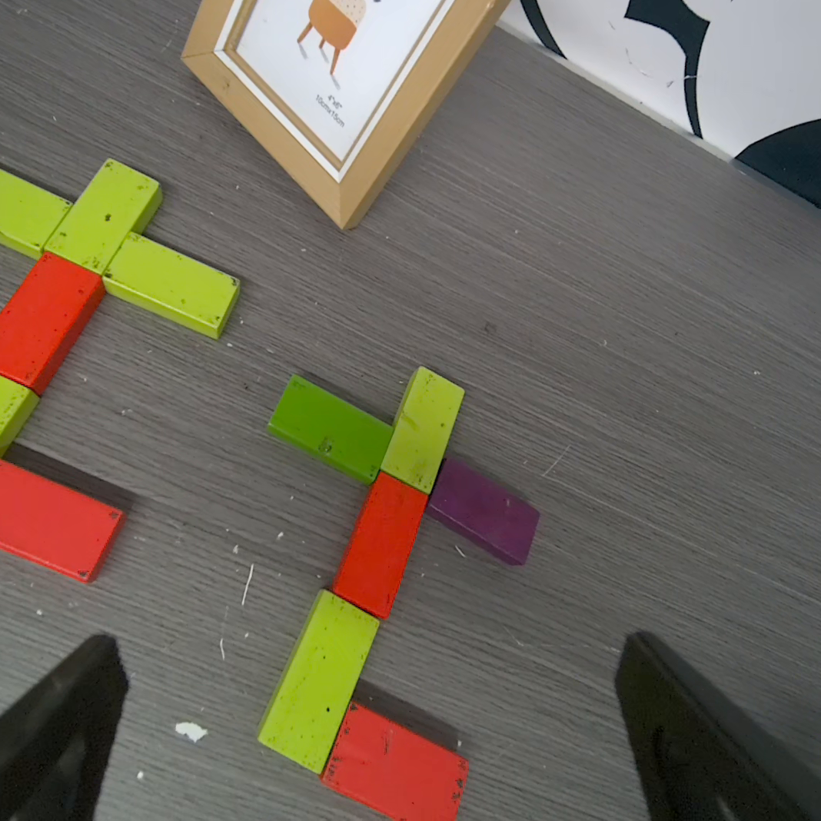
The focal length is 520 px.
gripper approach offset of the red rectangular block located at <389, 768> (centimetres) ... 6.3
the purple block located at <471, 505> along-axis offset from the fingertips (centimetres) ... 14.6
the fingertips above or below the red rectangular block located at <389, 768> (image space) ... above
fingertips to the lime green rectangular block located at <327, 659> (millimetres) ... 150
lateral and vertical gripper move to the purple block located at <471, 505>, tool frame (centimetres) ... right by 4.5, down by 9.2
